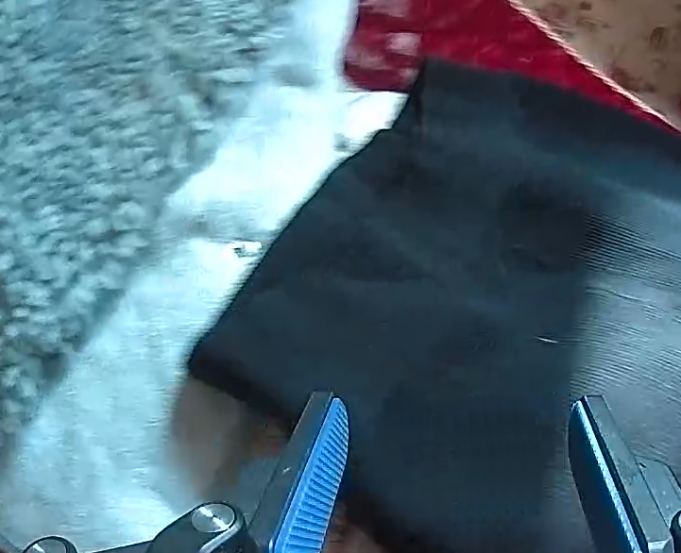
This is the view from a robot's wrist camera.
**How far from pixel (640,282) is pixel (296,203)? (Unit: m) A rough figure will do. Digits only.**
0.14

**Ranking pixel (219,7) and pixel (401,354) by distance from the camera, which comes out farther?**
pixel (219,7)

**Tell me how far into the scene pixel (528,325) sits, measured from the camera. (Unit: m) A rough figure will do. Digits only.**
0.20

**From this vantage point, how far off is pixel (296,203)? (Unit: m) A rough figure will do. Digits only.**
0.23

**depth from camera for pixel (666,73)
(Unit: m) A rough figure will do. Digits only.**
0.40

